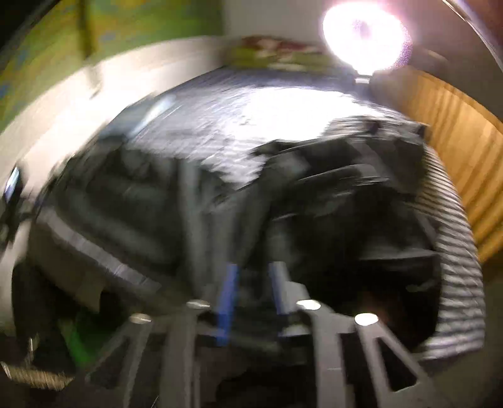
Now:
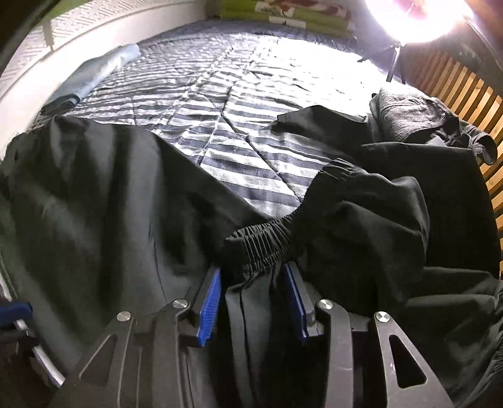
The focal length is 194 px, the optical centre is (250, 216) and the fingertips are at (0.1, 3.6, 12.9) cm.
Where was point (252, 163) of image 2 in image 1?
[230, 179]
